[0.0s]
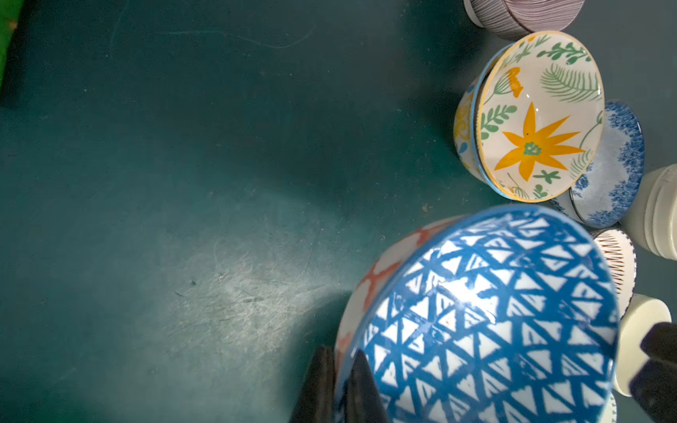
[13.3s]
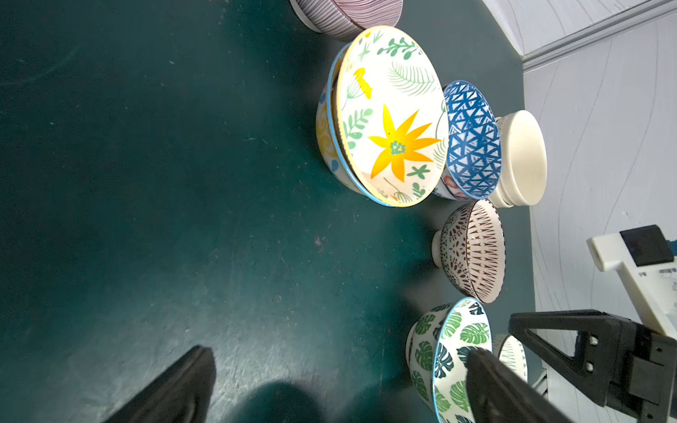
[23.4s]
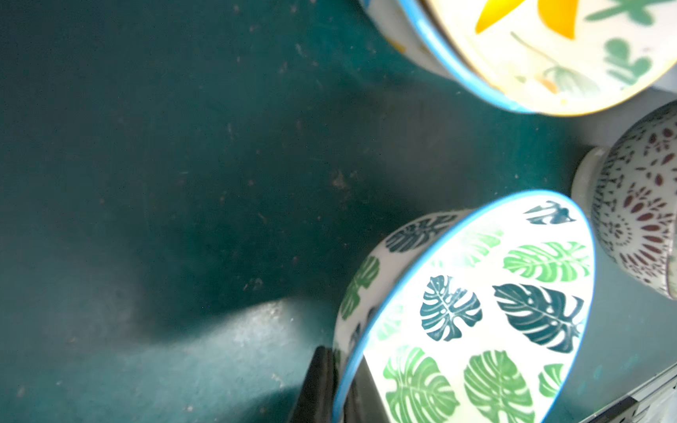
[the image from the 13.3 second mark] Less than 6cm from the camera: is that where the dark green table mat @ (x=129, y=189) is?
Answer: No.
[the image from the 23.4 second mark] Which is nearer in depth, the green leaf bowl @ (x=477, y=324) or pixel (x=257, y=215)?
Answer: Pixel (x=257, y=215).
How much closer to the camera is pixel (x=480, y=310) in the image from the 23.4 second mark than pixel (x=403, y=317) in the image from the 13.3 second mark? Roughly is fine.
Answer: 14cm.
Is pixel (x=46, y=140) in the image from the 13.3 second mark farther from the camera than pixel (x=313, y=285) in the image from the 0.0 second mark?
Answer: No.
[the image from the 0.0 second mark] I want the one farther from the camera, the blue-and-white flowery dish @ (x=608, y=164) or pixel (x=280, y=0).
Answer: The blue-and-white flowery dish @ (x=608, y=164).
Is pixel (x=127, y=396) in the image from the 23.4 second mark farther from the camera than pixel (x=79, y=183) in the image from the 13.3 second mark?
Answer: No.
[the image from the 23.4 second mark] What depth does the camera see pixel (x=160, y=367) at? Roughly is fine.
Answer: 10cm.
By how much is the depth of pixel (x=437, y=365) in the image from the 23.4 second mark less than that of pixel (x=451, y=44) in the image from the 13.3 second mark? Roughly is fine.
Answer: 27cm.
